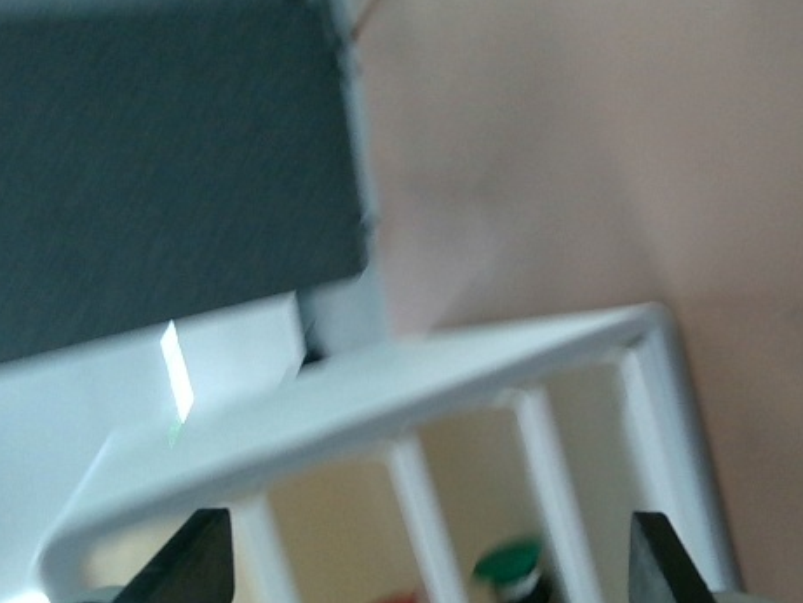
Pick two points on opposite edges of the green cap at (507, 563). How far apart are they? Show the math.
Physical size ≈ 3.5 cm
Endpoints: (479, 578), (540, 547)
Size in the image = √((540 - 479)² + (578 - 547)²) = 68 px
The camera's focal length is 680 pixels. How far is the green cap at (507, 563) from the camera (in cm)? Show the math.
Depth = focal length · physical size / size in the image = 680 · 3.5 / 68 = 35.0 cm
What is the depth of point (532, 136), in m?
0.426
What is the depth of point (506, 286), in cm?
50.4
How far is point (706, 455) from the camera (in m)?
0.357
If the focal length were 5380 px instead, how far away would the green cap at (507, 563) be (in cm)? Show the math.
Depth = focal length · physical size / size in the image = 5380 · 3.5 / 68 = 276.9 cm
